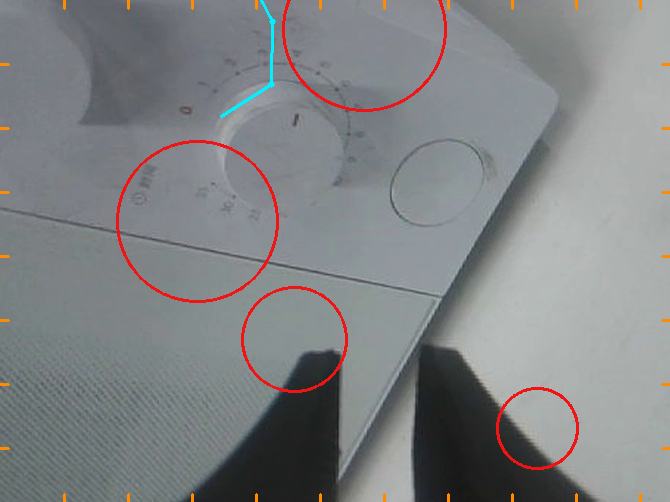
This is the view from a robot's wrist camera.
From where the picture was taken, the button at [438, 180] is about 10.1 inches away.
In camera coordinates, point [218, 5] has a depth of 8.0 inches.
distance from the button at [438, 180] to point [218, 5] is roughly 3.8 inches
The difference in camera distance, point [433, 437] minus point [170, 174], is -5.1 inches.
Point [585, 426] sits 9.3 inches from the camera.
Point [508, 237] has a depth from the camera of 11.3 inches.
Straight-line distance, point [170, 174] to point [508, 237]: 5.3 inches.
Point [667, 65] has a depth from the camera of 9.2 inches.
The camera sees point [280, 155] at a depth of 8.5 inches.
